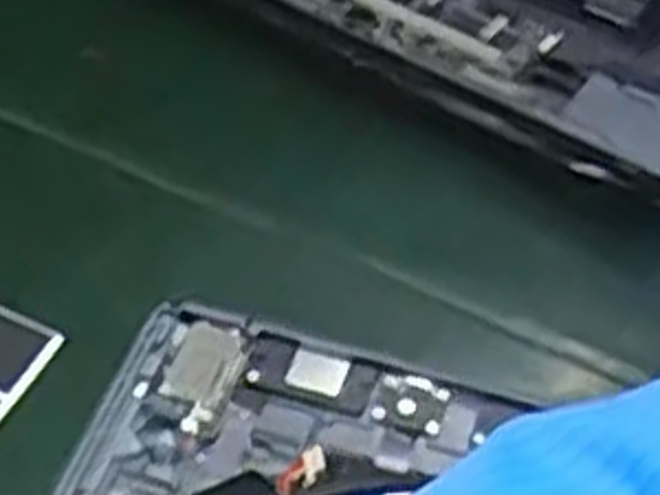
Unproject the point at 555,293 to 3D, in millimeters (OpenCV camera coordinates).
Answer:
(79, 16, 491)

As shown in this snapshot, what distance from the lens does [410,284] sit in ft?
1.60

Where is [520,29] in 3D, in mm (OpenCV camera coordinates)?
(72, -83, 527)

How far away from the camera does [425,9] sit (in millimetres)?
537

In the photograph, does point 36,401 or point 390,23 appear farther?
point 390,23

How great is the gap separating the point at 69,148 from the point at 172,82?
4.8cm

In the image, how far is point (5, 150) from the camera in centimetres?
51.7

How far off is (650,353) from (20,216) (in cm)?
22.2

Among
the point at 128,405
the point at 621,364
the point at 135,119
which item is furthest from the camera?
the point at 135,119

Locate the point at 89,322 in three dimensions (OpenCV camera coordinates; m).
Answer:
(-0.077, 0.024, 0.460)

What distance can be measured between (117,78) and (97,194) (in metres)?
0.06

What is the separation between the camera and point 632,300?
493 mm

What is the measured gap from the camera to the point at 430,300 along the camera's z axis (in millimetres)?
485

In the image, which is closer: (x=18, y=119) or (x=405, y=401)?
(x=405, y=401)

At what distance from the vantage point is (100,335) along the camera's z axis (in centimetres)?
45.6

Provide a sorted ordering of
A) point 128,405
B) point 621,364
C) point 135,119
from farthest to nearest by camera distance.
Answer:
point 135,119 > point 621,364 > point 128,405

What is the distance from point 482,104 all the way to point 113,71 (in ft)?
0.48

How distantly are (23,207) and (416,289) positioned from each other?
0.14 meters

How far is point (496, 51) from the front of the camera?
0.52 metres

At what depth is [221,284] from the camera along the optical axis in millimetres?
479

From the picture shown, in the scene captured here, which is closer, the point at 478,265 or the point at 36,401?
the point at 36,401

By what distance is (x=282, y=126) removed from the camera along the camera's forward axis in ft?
1.71

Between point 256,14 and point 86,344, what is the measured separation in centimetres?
15.8
